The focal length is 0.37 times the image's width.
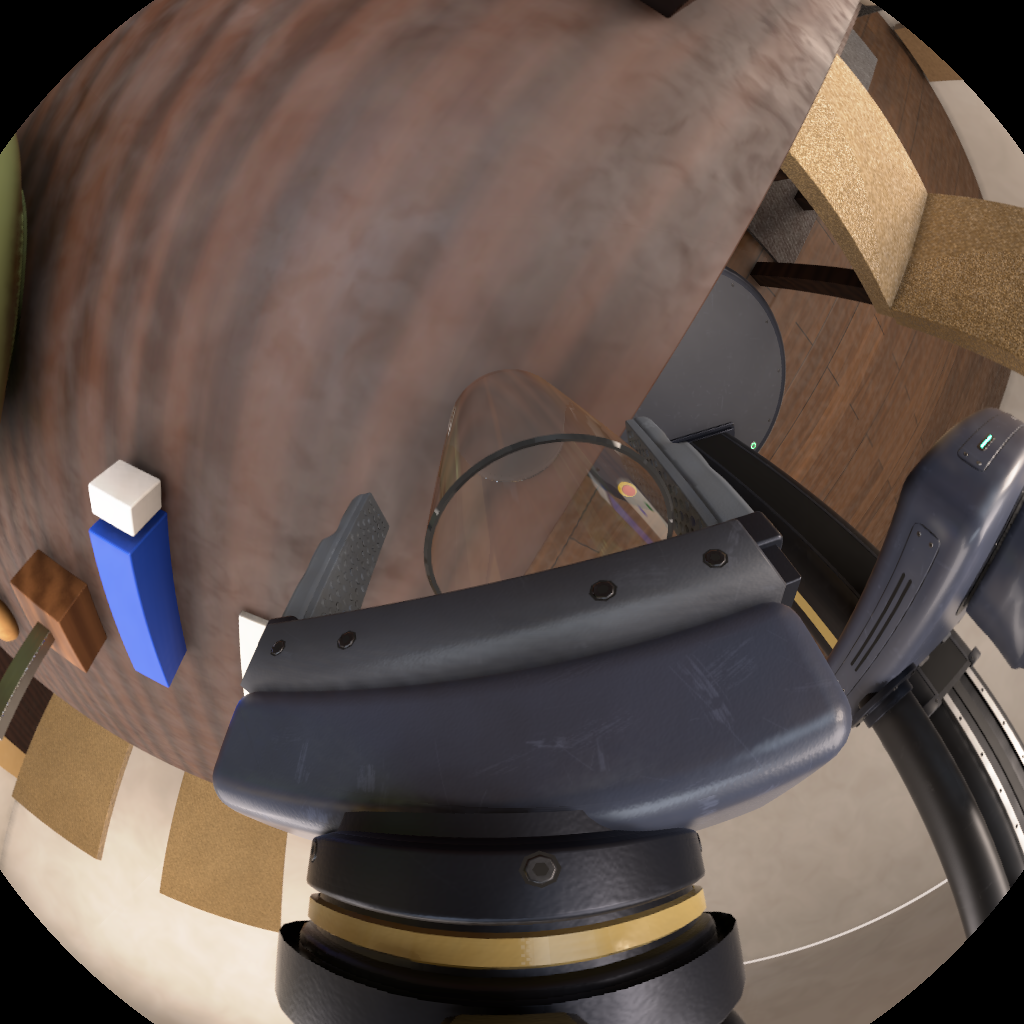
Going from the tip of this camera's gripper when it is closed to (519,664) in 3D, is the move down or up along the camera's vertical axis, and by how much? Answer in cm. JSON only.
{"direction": "down", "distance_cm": 3.9}

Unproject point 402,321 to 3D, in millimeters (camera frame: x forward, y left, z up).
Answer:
(159, 52, 91)

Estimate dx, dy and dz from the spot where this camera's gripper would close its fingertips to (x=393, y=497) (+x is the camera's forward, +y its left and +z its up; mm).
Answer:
(53, 62, -7)

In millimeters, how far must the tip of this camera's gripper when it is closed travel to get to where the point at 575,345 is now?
81

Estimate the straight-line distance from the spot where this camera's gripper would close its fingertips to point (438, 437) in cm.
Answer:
5.6

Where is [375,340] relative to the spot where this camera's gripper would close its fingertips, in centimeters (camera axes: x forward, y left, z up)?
(0.7, 6.1, 6.8)

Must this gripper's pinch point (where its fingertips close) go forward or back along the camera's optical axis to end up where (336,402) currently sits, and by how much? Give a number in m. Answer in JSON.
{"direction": "forward", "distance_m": 0.020}

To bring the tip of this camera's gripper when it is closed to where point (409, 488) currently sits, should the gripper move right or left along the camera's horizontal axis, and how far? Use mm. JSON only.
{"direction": "left", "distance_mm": 52}

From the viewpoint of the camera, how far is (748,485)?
0.592m

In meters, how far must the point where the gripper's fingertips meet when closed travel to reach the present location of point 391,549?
0.108

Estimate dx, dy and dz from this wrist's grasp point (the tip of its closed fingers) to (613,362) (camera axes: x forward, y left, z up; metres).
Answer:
(0.028, -0.059, 0.064)

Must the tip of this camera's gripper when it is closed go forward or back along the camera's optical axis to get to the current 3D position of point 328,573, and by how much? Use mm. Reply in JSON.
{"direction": "back", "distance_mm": 42}

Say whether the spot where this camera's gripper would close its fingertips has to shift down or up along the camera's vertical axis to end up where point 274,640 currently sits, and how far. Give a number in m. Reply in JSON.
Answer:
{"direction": "down", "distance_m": 0.045}

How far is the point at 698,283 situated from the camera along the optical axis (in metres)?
0.161

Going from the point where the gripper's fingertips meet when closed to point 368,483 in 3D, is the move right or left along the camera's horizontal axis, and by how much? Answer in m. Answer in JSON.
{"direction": "left", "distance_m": 0.075}

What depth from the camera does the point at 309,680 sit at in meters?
0.061

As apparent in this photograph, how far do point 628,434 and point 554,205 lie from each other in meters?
0.118

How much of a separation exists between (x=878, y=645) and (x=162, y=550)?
22.45 inches

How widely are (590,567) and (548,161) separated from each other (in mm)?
184

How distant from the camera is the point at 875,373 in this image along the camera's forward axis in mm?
991
